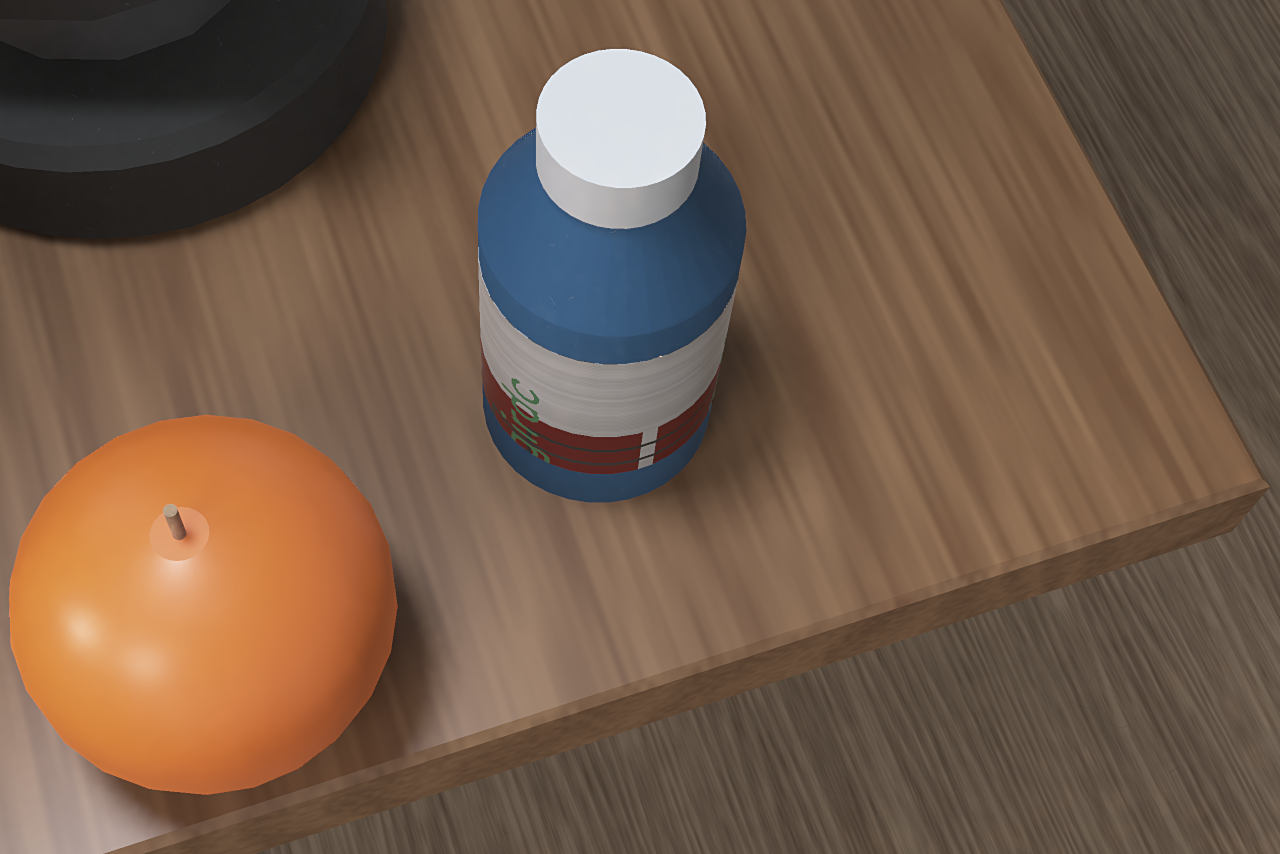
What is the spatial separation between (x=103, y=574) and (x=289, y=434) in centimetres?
4.9

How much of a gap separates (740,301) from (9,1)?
0.173 meters

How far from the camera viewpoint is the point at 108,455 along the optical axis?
0.348 m

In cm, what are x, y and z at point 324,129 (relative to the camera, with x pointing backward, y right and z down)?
(-44.1, -7.4, -7.0)

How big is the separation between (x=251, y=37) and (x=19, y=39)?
1.98 inches

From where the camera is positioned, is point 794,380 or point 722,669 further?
point 794,380

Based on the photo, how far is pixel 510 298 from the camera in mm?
352

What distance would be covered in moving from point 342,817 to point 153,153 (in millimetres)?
150

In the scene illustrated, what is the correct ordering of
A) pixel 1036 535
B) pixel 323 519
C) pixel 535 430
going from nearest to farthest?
pixel 323 519
pixel 535 430
pixel 1036 535

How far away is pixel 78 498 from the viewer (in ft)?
1.120

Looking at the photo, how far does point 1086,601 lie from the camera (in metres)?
1.309

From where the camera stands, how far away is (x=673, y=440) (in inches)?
15.70

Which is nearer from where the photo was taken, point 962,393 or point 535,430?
point 535,430

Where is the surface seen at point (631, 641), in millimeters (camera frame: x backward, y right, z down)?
(-401, -2, 46)

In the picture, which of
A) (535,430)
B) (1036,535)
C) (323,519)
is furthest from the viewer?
(1036,535)

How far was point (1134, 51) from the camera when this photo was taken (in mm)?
1531

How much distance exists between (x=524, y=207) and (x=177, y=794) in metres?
0.141

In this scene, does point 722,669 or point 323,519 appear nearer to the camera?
point 323,519

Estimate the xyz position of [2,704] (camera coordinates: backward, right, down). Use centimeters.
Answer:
(-38.6, -13.2, 5.7)

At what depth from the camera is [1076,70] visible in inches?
59.80

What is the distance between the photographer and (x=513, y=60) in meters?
0.468

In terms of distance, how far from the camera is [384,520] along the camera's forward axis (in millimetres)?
410

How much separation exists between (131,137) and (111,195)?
16 mm
